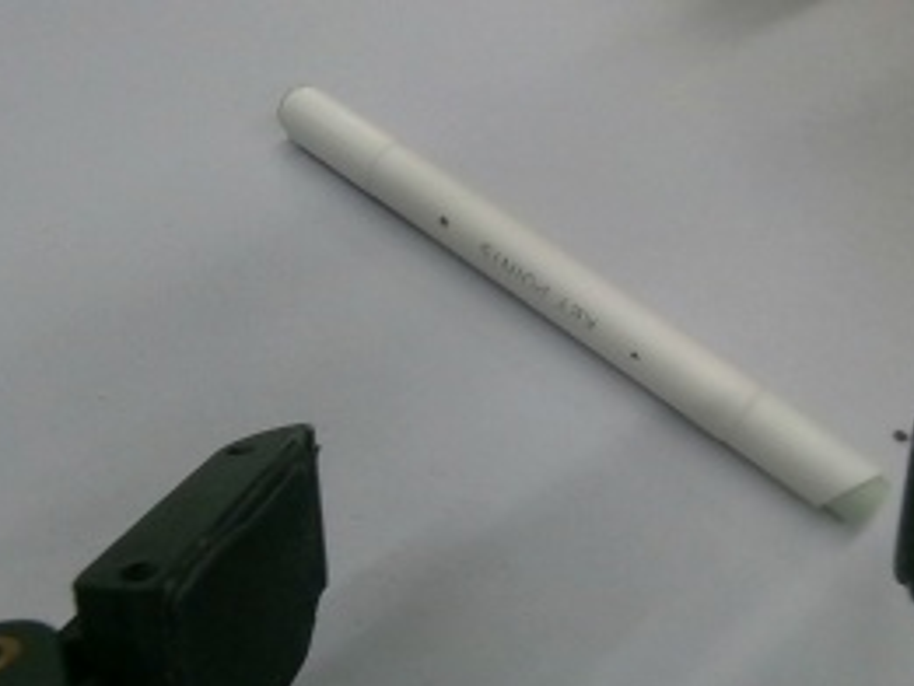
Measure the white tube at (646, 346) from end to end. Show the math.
True span ≈ 14.5 cm
Endpoints: (286, 95), (874, 506)
Span in the image = √((874 - 286)² + (506 - 95)²) = 717 px
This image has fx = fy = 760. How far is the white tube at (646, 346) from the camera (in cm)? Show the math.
Distance = focal length · true span / span in the image = 760 · 14.5 / 717 = 15.4 cm
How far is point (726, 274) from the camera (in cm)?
16.7
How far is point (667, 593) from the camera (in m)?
0.132
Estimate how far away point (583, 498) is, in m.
0.139
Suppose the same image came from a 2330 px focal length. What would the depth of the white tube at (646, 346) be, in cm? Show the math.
Distance = focal length · true span / span in the image = 2330 · 14.5 / 717 = 47.1 cm
